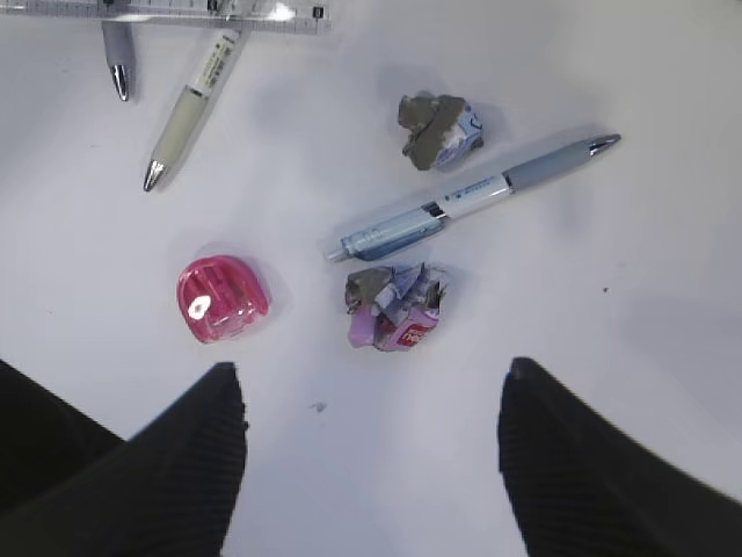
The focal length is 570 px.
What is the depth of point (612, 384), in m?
0.278
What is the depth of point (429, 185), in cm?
27.8
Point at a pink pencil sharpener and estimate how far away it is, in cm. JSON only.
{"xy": [223, 298], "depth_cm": 27.1}
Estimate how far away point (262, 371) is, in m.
0.291
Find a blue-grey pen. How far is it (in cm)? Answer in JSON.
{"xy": [402, 231], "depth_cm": 27.1}
